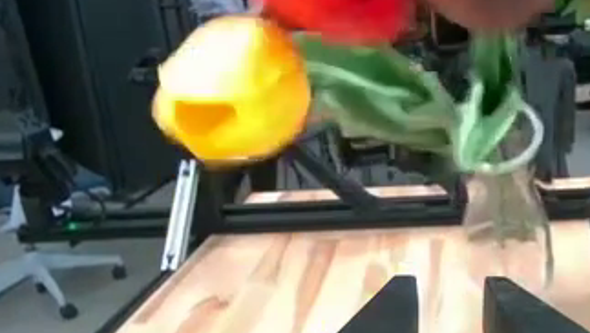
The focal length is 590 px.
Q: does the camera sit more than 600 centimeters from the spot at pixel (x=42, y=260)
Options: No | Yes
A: No
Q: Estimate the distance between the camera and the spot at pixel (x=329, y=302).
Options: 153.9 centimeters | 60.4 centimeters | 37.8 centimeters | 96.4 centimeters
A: 60.4 centimeters
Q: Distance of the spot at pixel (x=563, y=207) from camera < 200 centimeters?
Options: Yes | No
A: Yes
